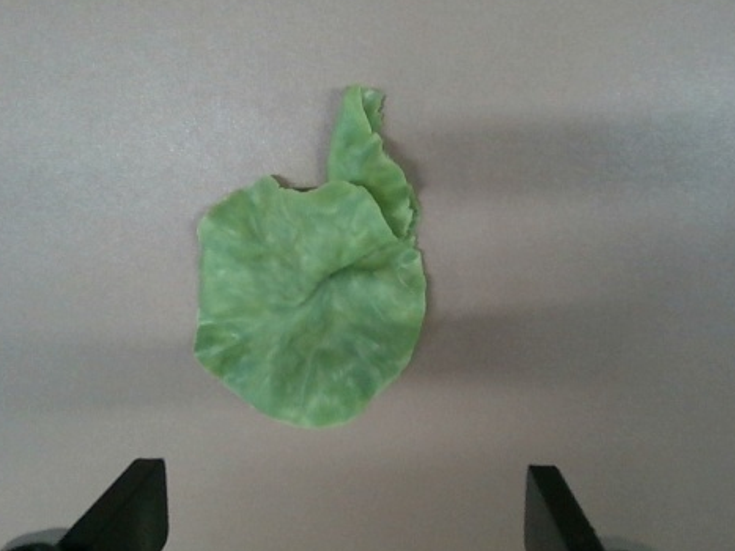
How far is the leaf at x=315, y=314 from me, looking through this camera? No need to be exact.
About 0.28m from the camera.

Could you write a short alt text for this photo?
Green lettuce leaves lying on a plain greyish surface, with dark gripper tips at the bottom edge.

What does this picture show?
It shows a rounded green lettuce leaf overlapping a narrower, folded-looking green piece on a plain greyish-beige surface, with two black gripper fingers at the bottom.

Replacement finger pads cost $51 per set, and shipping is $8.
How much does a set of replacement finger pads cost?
A set of replacement finger pads costs $51.

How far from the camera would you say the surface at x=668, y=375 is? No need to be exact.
Approximately 0.28m.

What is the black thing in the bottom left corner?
It looks like one of the gripper's fingers.

